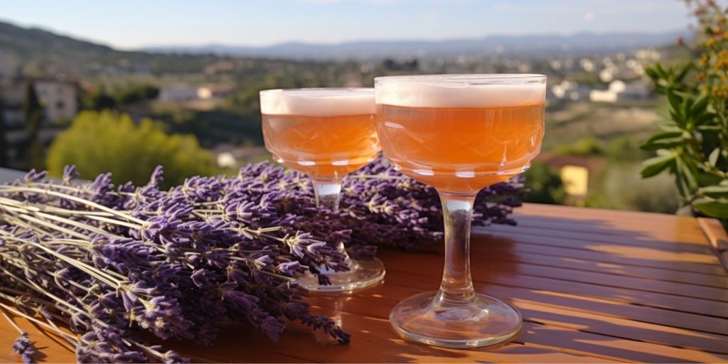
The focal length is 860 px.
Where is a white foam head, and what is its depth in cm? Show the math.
Location: (461, 90)
Endpoints: (377, 90), (544, 89)
Size in the image = sqrt((544 - 377)**2 + (90 - 89)**2) = 167 px
Physical size ~ 8.8 cm
Distance = focal length * physical size / size in the image = 860 * 8.8 / 167 = 45.3 cm
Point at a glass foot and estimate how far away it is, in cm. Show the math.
Location: (455, 321)
Endpoints: (389, 318), (520, 324)
Size in the image = sqrt((520 - 389)**2 + (324 - 318)**2) = 131 px
Physical size ~ 7.3 cm
Distance = focal length * physical size / size in the image = 860 * 7.3 / 131 = 47.9 cm
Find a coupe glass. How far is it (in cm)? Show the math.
Location: (458, 168)
Endpoints: (453, 345), (462, 77)
Size in the image = sqrt((462 - 453)**2 + (345 - 77)**2) = 268 px
Physical size ~ 14.6 cm
Distance = focal length * physical size / size in the image = 860 * 14.6 / 268 = 46.9 cm
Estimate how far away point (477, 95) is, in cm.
45.0
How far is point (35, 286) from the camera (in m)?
0.473
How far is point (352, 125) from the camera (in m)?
0.567
